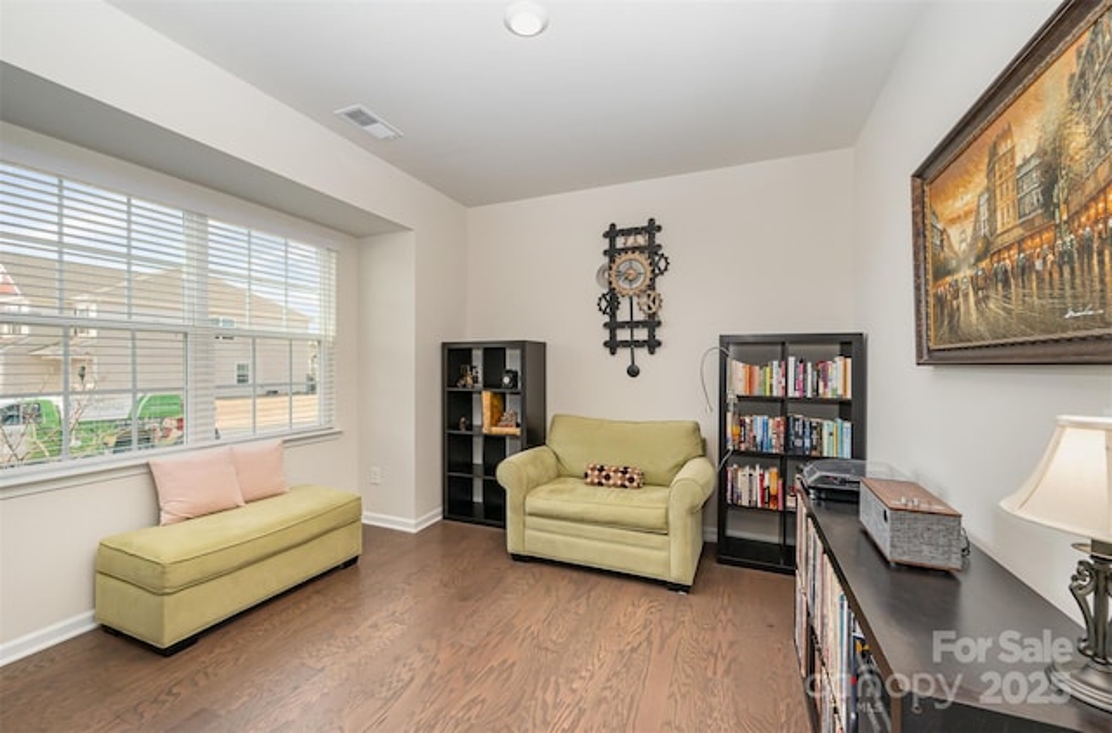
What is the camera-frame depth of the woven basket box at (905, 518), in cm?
123.8
